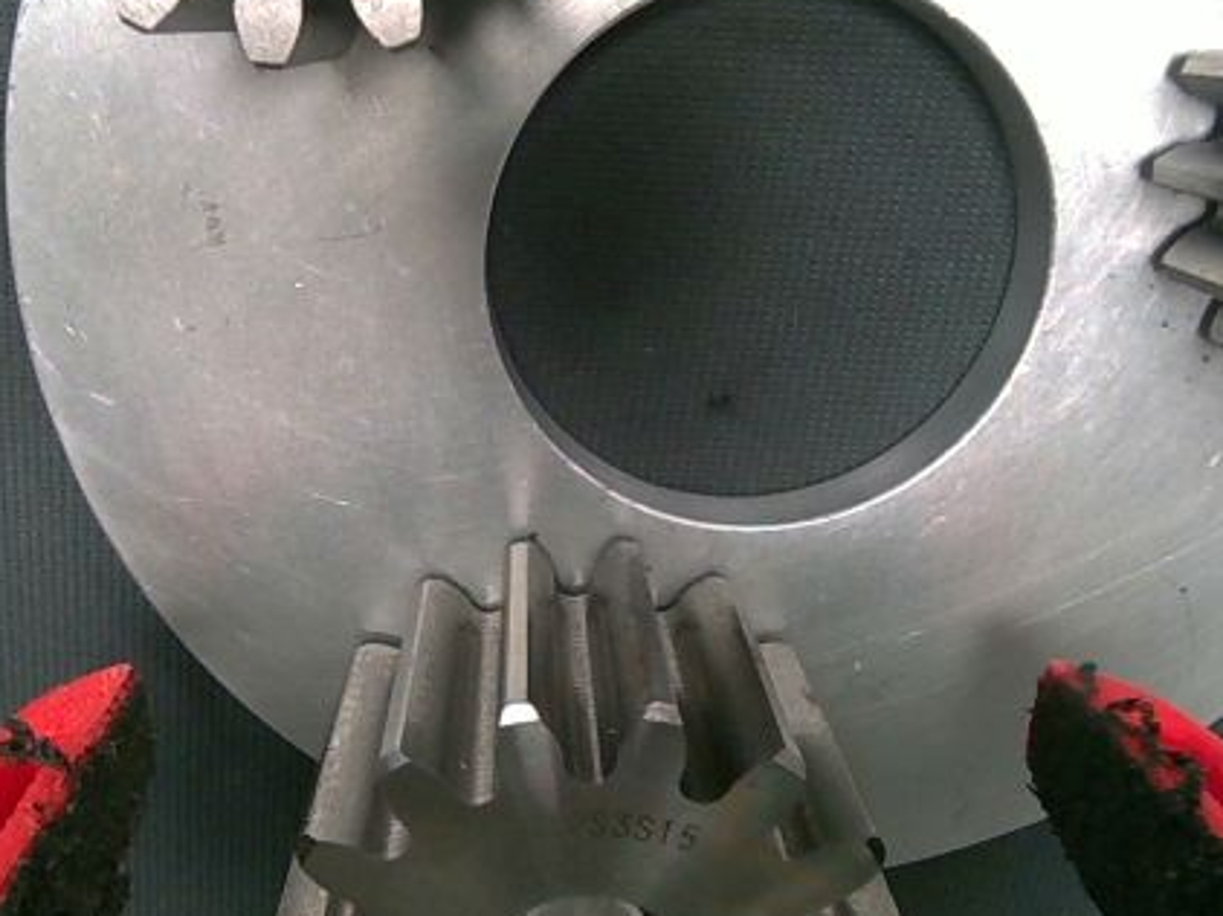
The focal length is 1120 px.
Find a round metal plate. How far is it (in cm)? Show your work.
Pixel: (297, 427)
Endpoints: (21, 291), (1186, 291)
Size in pixels = 1186 - 21 = 1165 px
True size ≈ 10.4 cm
Depth = focal length * true size / size in pixels = 1120 * 10.4 / 1165 = 10.0 cm
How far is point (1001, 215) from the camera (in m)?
0.103
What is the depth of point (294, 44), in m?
0.068
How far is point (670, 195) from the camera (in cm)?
10.3
